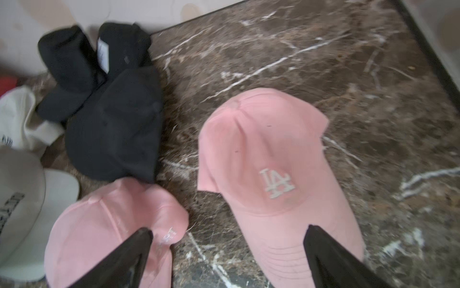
The way the pink cap seen at (128, 205) must go, vertically in the frame, to land at the black cap seen at (114, 130) is up.
As viewed by the camera, the pink cap seen at (128, 205) sits, relative to the gripper fingers, on the left.
to get centred horizontally in the frame, the black cap seen at (114, 130) needs to go right.
